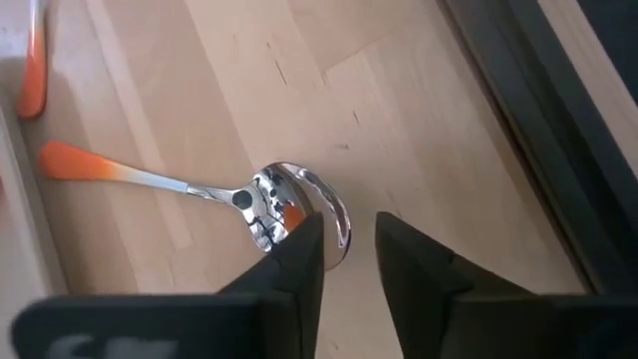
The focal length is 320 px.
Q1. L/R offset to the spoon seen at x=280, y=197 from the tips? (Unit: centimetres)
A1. Best guess: 2.5 cm left.

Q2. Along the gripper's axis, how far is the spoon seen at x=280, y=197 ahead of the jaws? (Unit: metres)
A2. 0.019 m along the approach axis.

